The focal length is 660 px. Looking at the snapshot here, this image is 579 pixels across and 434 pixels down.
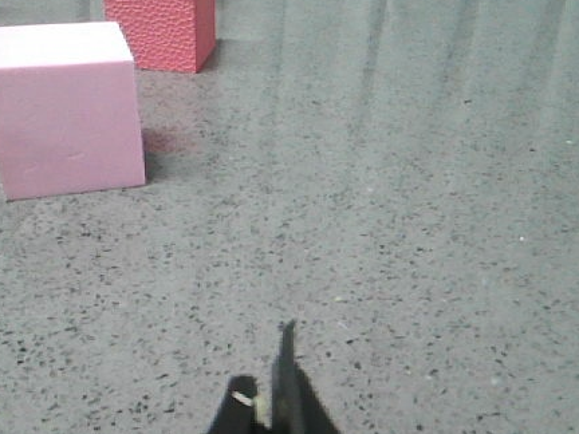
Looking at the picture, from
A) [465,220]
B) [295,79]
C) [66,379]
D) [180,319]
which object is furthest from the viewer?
[295,79]

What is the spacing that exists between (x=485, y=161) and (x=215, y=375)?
8.01 inches

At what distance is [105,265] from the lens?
25.0cm

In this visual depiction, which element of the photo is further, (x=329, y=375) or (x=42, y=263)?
(x=42, y=263)

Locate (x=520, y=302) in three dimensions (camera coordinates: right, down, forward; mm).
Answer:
(83, 31, 243)

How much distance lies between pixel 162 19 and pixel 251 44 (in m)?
0.10

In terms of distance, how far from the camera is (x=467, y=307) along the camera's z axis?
239mm

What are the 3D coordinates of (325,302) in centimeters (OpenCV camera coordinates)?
(1.3, 3.1, 23.7)

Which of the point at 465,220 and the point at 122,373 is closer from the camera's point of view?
the point at 122,373

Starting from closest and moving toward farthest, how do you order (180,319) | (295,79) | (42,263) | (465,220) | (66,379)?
(66,379)
(180,319)
(42,263)
(465,220)
(295,79)

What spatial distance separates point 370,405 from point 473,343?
0.155 ft

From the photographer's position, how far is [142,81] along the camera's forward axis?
1.407 feet

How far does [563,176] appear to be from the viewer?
1.093ft

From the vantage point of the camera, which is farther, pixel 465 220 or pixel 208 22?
pixel 208 22

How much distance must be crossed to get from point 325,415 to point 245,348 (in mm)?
120

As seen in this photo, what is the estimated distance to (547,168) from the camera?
340 millimetres

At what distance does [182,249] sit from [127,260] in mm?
22

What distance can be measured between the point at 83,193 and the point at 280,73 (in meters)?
0.20

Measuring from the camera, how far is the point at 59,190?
294mm

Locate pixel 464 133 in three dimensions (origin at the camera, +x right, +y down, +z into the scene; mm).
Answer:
(97, -46, 375)

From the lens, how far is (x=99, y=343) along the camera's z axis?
0.697 feet

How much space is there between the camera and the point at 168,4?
0.42m

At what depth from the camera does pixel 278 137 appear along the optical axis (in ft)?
1.19
